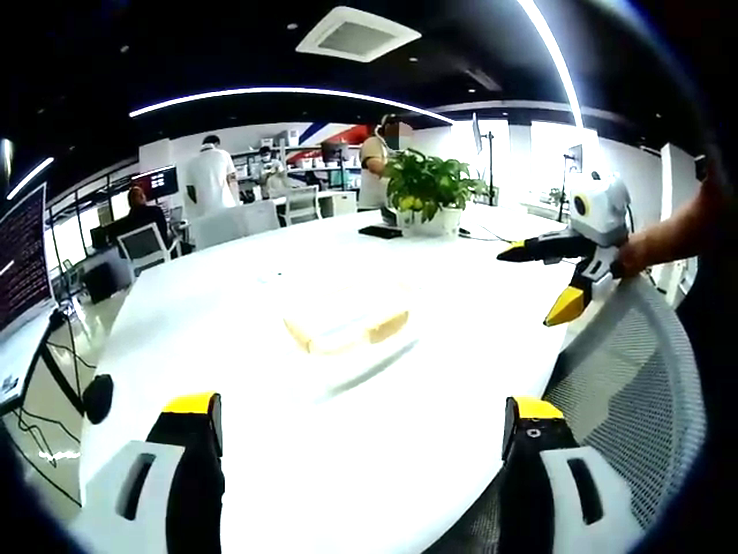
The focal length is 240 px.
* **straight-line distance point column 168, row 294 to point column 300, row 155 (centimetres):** 606
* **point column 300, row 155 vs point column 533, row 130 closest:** point column 533, row 130
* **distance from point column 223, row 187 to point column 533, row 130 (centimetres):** 597
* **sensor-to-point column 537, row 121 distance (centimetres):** 344
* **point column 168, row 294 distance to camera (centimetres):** 51
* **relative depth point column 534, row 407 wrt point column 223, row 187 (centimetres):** -198
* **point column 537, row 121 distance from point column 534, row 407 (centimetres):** 626
